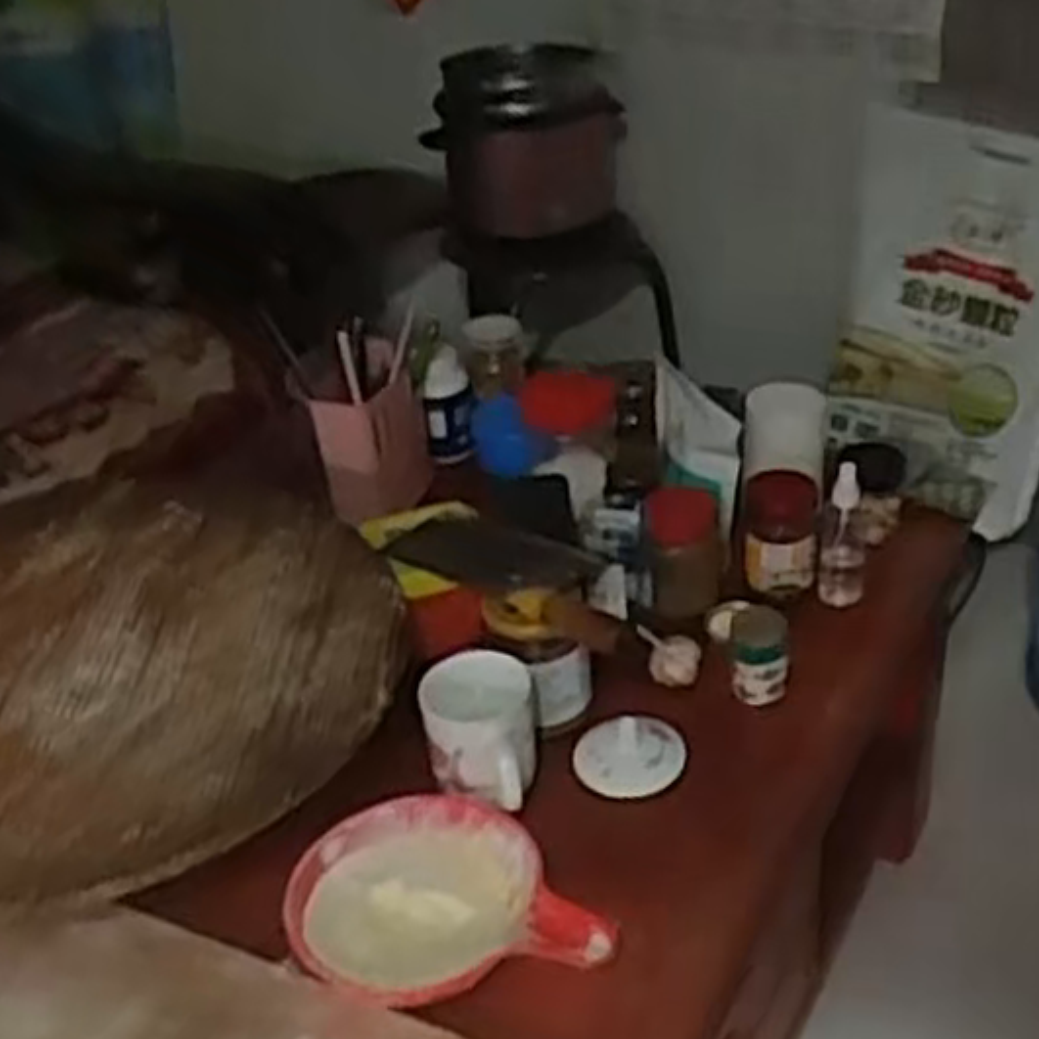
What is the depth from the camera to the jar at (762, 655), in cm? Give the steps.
Opposite edges: (756, 604), (761, 707)
Physical span across the view ≈ 8.4 cm
Span in the image = √((761 - 756)² + (707 - 604)²) = 103 px
Focal length ≈ 1430 px
Distance from the camera = focal length × physical span / span in the image = 1430 × 8.4 / 103 = 116.6 cm
